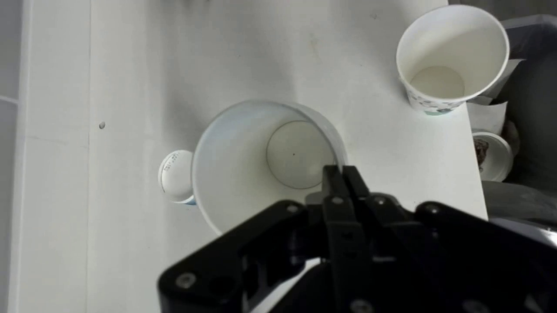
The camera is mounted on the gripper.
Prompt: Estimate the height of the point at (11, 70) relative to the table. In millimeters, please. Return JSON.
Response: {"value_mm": 117}

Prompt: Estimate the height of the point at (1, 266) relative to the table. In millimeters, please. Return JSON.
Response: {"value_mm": 118}

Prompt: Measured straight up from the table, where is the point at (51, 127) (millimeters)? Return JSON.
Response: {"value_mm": 65}

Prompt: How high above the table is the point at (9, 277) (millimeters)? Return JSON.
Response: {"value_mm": 109}

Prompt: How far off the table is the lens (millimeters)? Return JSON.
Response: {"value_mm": 412}

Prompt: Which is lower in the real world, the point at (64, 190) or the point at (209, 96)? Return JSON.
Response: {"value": "point at (209, 96)"}

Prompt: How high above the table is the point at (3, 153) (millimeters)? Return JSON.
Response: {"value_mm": 123}

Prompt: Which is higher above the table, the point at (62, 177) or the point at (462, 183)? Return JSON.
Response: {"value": "point at (62, 177)"}

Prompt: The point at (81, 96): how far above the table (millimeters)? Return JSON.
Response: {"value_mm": 16}

